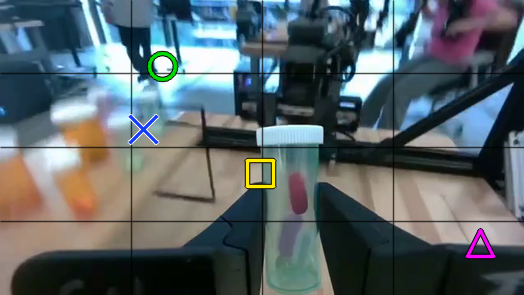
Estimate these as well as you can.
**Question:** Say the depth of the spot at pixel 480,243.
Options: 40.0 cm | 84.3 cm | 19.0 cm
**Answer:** 40.0 cm

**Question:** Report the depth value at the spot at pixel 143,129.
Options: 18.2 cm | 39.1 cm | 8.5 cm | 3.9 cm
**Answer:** 39.1 cm

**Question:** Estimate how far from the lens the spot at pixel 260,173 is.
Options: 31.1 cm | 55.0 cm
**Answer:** 55.0 cm

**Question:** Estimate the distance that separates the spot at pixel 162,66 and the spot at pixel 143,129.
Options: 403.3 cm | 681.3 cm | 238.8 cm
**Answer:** 403.3 cm

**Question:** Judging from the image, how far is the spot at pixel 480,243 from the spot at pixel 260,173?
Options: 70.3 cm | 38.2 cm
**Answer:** 38.2 cm

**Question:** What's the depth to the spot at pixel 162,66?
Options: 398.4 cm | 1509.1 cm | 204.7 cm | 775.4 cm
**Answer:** 398.4 cm

